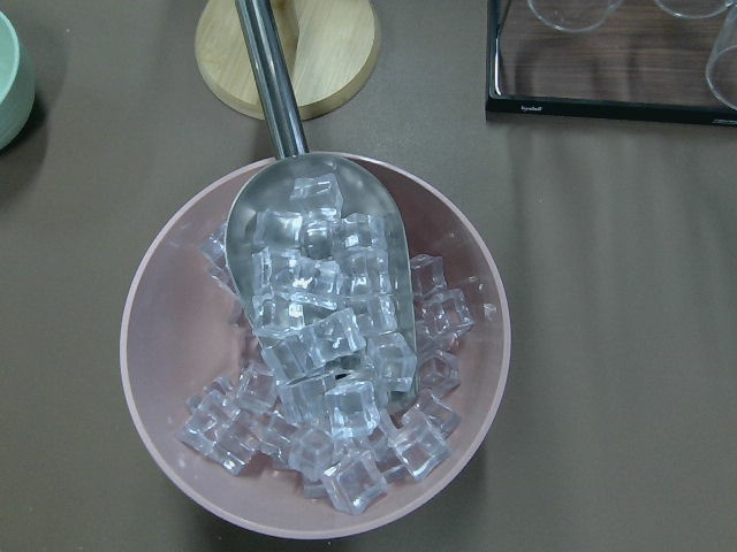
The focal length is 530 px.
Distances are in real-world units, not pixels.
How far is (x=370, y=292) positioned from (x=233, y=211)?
8.4cm

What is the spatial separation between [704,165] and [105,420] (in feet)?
1.526

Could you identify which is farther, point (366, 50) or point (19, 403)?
point (366, 50)

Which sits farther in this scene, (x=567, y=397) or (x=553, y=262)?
(x=553, y=262)

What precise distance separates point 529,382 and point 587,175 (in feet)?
0.533

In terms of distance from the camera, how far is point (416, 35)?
0.437 metres

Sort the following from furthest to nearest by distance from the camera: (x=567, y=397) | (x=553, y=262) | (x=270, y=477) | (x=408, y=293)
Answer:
(x=553, y=262) > (x=567, y=397) > (x=270, y=477) > (x=408, y=293)

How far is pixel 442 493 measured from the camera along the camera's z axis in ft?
1.106

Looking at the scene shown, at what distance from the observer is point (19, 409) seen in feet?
1.171

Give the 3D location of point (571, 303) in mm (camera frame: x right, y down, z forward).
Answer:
(140, 20, 371)

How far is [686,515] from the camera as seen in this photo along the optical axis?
0.332 metres

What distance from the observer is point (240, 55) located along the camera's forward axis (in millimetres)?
421

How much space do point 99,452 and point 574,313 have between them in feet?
1.088

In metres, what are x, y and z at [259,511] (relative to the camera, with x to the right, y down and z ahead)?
(-0.054, 0.117, 0.263)

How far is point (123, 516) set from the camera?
33.7 centimetres

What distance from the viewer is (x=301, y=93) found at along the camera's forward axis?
410mm

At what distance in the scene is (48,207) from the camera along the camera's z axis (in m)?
0.398

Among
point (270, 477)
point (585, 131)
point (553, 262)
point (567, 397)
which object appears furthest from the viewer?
point (585, 131)

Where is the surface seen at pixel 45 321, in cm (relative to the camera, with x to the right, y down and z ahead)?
(-22.8, 3.3, 37.4)

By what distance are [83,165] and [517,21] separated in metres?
0.361

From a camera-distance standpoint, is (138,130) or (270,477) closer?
(270,477)

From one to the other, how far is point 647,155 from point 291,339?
306 millimetres

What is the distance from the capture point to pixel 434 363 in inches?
12.31
